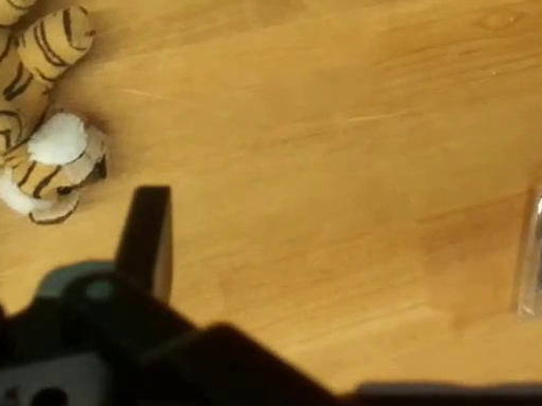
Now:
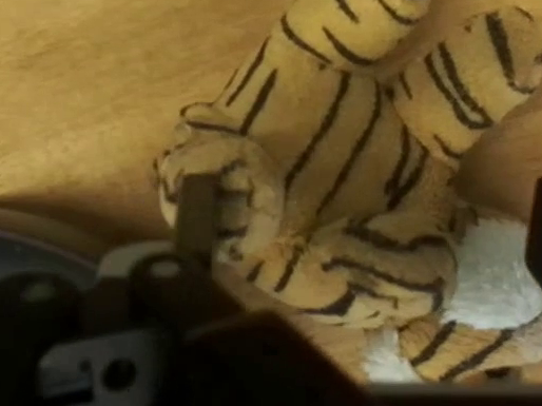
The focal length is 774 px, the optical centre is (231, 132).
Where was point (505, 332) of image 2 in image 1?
[58, 166]
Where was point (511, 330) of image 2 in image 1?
[61, 165]
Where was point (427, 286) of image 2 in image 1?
[2, 132]
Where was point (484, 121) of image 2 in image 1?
[61, 63]
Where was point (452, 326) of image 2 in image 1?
[34, 163]
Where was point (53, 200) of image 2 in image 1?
out of view
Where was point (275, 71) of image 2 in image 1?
out of view
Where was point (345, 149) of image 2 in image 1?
out of view
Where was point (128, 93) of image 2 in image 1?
out of view
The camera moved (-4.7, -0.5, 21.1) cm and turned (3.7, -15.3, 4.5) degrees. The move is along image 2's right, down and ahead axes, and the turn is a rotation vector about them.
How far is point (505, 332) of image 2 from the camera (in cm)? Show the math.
In image 1: (58, 166)
Lens distortion: small
Corrected for the turn = (58, 166) rotated by (-3.7, 15.3, -4.5) degrees = (272, 220)
Disparity in x = 272 − 505 = -233 px
Pixels from centre = 272 − 231 = 41 px
Depth = (focal length × move right − pixels from centre × move ahead) / disparity = (774 × (-4.7) − 41 × 21.1) / (-233) = (-3637.8 − 865.1) / (-233) = -4502.9 / (-233) = 19.3 cm
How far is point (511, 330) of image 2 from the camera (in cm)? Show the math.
In image 1: (61, 165)
Lens distortion: small
Corrected for the turn = (61, 165) rotated by (-3.7, 15.3, -4.5) degrees = (275, 219)
Disparity in x = 275 − 511 = -236 px
Pixels from centre = 275 − 231 = 44 px
Depth = (focal length × move right − pixels from centre × move ahead) / disparity = (774 × (-4.7) − 44 × 21.1) / (-236) = (-3637.8 − 928.4) / (-236) = -4566.2 / (-236) = 19.3 cm
